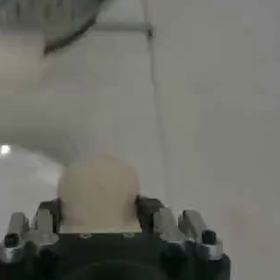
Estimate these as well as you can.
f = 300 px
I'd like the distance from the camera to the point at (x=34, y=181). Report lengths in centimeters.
It's about 41.1 cm away.
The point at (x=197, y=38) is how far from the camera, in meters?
The point at (x=197, y=38) sits about 0.510 m away.
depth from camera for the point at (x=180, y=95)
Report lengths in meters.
The point at (x=180, y=95) sits about 0.542 m away.
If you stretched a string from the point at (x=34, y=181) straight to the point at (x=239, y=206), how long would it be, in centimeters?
Estimated: 29.7 cm.
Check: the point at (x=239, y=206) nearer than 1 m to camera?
yes
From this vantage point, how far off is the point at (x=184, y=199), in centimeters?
The camera is 53.9 cm from the point at (x=184, y=199).
